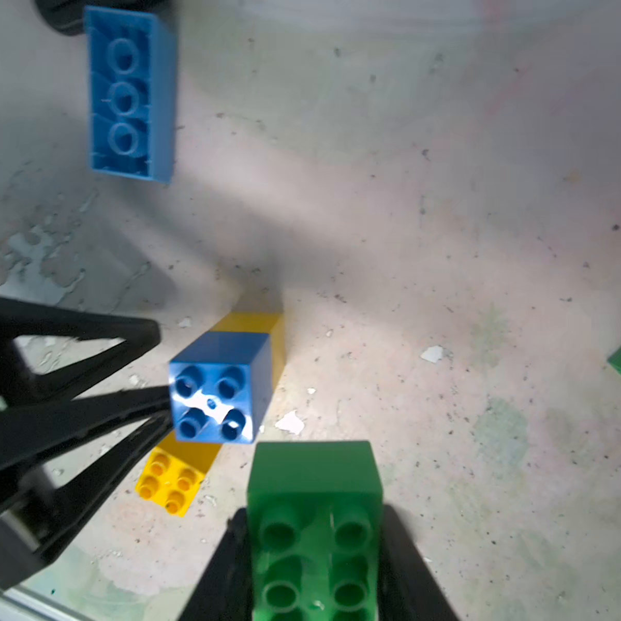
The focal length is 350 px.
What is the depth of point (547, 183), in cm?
17.9
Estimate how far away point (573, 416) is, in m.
0.20
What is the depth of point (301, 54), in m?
0.18
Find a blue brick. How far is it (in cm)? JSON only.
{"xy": [130, 42], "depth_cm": 16.0}
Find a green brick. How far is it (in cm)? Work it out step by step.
Position in the image: (313, 492)
Edge pixels: (249, 531), (379, 531)
Size in the image = 379 − 249 = 130 px
Real size ≈ 2.9 cm
Distance from the camera = focal length × real size / size in the image = 350 × 2.9 / 130 = 7.8 cm
